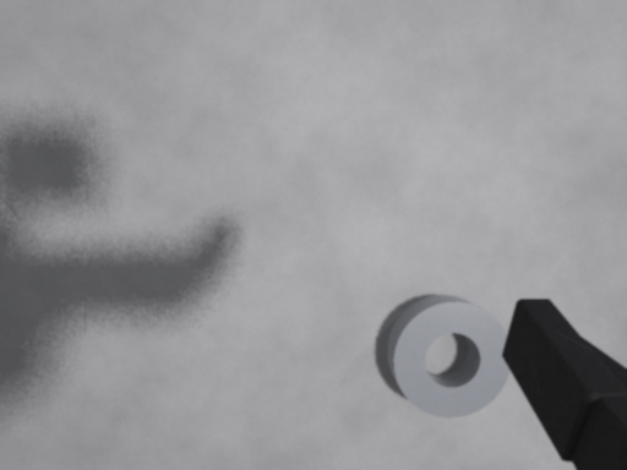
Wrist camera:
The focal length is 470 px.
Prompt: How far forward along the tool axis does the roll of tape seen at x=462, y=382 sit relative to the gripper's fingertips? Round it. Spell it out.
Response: thirteen centimetres

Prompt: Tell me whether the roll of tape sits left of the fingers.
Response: nope

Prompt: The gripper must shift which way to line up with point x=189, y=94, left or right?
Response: left

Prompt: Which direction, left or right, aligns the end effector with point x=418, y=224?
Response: right

